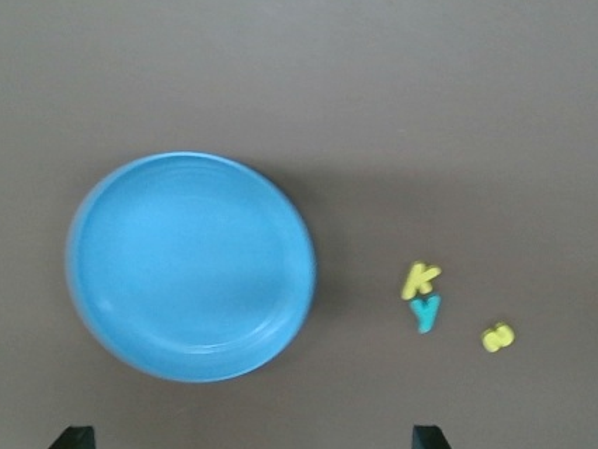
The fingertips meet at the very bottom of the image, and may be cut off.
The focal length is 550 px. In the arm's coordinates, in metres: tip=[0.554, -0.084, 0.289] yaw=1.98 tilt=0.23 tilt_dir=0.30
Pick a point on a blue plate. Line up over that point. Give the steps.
Blue plate: at (193, 265)
Spot straight below the gripper: (283, 205)
Error right in the picture: about -0.079 m
Error up in the picture: about -0.056 m
Picture right, in the arm's axes = (cos(yaw), sin(yaw)) = (cos(1.98), sin(1.98)) = (-0.398, 0.917)
Picture up, in the arm's axes = (-sin(yaw), cos(yaw)) = (-0.917, -0.398)
Move = error right * picture right + error up * picture up = -0.079 * (-0.398, 0.917) + (-0.056) * (-0.917, -0.398) = (0.083, -0.050) m
New position = tip + move = (0.554, -0.084) + (0.083, -0.050) = (0.637, -0.134) m
Distance to move = sqrt(0.083^2 + (-0.050)^2) = 0.097 m
Lined up to begin with (within 0.02 m)? 0.097 >= 0.02, so no
